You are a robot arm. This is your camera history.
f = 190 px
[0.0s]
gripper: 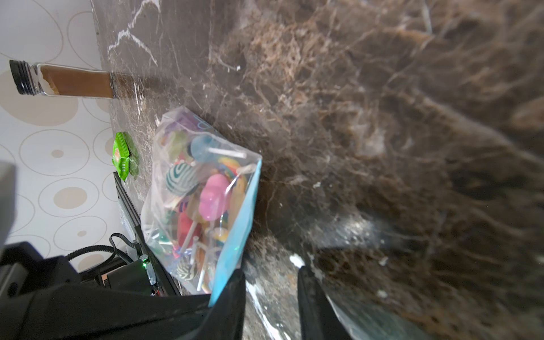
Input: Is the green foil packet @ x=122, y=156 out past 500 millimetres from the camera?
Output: No.
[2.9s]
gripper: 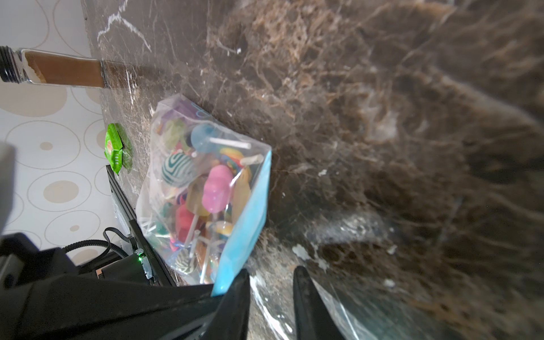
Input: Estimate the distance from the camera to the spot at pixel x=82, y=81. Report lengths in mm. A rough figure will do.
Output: ~297 millimetres.
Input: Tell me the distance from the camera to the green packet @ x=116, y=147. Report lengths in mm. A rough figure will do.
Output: ~327 millimetres.
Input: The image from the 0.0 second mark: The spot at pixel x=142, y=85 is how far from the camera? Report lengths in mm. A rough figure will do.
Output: ~226 millimetres.
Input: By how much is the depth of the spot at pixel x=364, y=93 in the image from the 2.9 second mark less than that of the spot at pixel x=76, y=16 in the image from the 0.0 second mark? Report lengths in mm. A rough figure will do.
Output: 306 millimetres.
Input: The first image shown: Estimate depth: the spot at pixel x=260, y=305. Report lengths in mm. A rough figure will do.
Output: ~137 millimetres.
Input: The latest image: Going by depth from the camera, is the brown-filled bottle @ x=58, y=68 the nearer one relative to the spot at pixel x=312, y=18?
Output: No.
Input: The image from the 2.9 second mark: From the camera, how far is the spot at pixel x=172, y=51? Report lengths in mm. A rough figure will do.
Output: ~148 millimetres.
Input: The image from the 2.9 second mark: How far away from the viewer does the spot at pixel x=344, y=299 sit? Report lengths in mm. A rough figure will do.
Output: ~88 millimetres.
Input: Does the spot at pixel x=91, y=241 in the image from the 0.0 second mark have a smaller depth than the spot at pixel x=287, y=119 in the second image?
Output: No.
